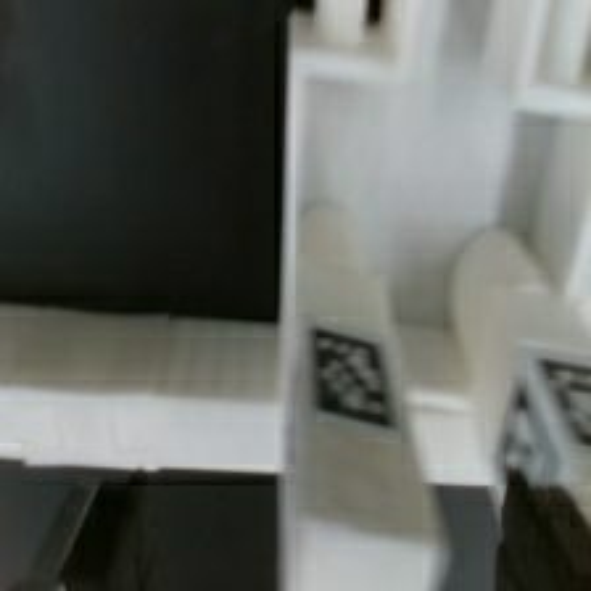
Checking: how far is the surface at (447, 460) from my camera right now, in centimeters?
16.5 centimeters
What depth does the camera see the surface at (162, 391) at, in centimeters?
14.9 centimeters
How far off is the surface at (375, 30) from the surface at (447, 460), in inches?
3.8 inches
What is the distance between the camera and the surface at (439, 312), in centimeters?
17.7 centimeters
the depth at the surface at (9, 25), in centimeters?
14.2 centimeters
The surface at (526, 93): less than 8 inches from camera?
yes
